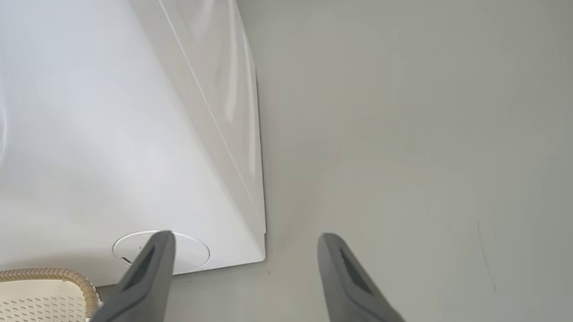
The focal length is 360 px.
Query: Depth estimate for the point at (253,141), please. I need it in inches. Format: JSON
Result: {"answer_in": 18.8}
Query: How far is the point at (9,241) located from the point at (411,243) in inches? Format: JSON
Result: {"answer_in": 17.1}
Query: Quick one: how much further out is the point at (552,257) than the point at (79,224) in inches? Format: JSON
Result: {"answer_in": 2.0}
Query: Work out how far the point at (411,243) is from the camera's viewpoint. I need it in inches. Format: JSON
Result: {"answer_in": 16.2}
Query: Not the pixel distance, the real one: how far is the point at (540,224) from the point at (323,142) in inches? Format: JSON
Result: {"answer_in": 10.3}
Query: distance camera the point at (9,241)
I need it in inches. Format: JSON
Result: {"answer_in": 13.3}
